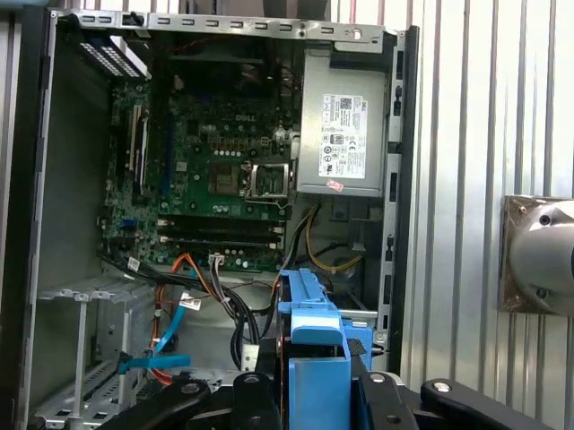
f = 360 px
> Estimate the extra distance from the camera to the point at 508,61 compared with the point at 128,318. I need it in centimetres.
15.2
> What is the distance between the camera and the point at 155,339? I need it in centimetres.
41.1
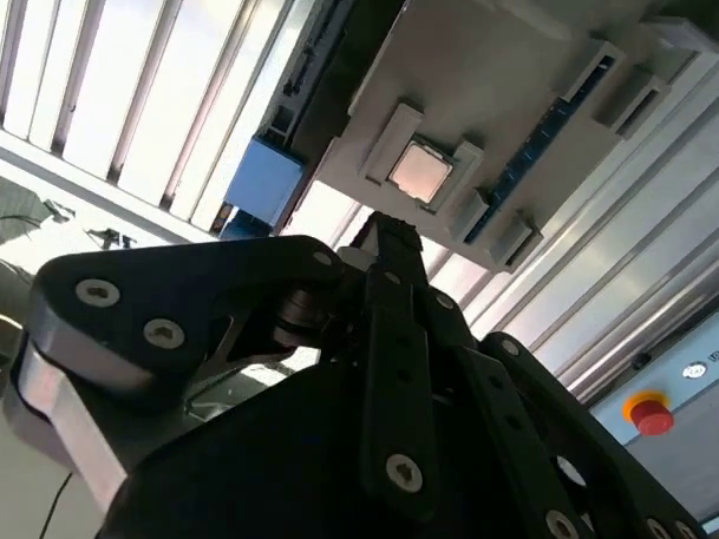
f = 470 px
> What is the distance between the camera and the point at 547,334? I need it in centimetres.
39.8
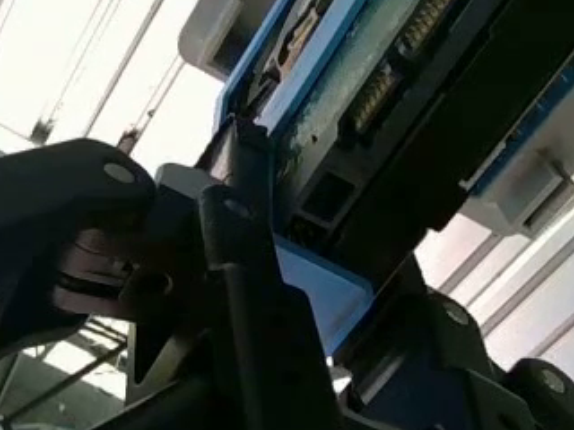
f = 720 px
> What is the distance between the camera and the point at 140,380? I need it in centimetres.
10.3
